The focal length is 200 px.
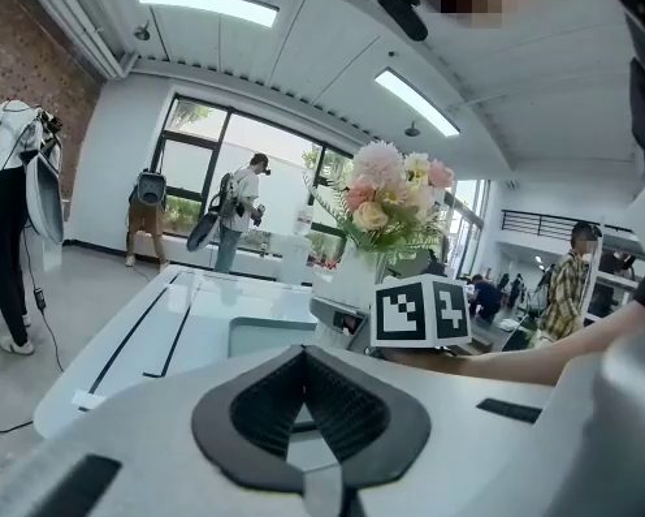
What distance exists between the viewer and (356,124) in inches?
111.14

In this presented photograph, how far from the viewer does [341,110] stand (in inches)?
99.40

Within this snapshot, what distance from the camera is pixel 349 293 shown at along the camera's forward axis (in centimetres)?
28.1

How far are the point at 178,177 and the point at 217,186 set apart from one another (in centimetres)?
61.3

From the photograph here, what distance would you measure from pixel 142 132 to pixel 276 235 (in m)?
2.583

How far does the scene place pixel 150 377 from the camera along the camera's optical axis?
0.565 feet

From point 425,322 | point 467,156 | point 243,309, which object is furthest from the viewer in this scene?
point 467,156

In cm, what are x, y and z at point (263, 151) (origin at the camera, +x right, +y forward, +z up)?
(-91.8, 278.3, 170.4)

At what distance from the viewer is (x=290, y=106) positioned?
7.894 feet

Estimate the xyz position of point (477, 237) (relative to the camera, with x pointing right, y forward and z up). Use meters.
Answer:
(4.161, 4.586, 0.512)

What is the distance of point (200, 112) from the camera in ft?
7.199

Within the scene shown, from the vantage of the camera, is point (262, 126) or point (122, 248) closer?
point (122, 248)

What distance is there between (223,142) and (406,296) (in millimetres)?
3305

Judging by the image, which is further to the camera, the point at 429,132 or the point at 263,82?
the point at 429,132

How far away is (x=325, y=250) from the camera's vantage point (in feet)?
12.354

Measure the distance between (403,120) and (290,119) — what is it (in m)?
1.673

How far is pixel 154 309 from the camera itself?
297mm

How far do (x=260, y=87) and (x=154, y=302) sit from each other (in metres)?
3.162

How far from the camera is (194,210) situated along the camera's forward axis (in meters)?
2.521

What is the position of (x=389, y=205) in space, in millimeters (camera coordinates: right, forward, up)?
(83, 234, 65)

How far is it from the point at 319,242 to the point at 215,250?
1.849 meters

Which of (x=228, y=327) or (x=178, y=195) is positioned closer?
(x=228, y=327)

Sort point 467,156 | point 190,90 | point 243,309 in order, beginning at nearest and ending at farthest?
point 243,309, point 190,90, point 467,156
